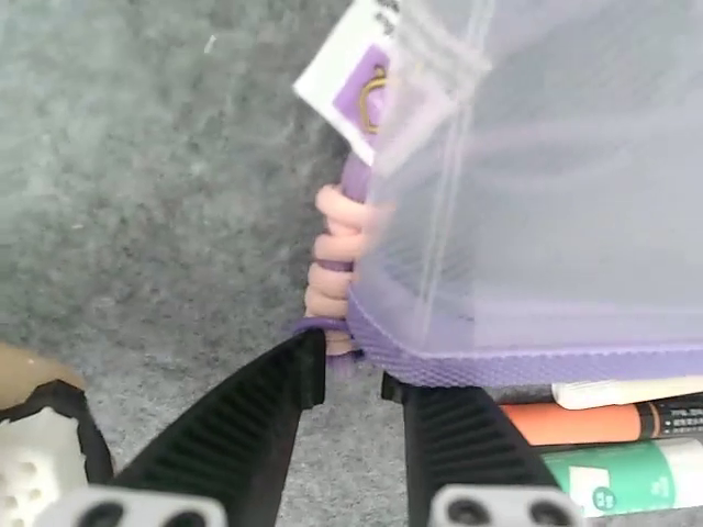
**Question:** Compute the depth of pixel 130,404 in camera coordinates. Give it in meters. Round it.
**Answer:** 0.15 m

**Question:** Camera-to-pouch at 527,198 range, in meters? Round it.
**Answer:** 0.12 m

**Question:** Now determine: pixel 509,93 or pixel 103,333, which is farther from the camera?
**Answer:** pixel 103,333

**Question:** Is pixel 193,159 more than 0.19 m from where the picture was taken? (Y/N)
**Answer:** N

